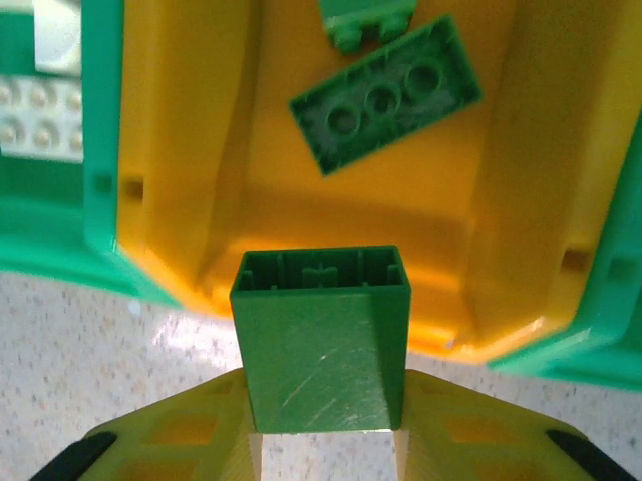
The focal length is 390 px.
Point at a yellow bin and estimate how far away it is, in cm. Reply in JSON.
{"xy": [492, 199], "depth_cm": 15.2}
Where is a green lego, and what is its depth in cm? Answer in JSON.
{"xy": [322, 313], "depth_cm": 6.8}
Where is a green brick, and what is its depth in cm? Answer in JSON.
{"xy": [351, 20], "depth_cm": 13.0}
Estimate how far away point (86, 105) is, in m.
0.099
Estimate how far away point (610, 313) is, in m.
0.096
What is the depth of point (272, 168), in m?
0.171
